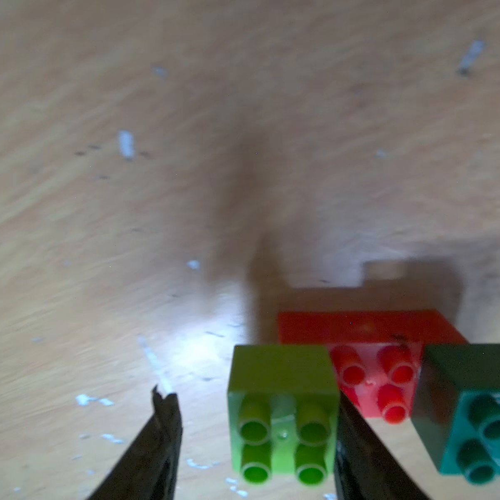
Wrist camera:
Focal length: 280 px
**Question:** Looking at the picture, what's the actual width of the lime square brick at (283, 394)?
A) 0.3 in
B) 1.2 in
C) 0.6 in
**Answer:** B

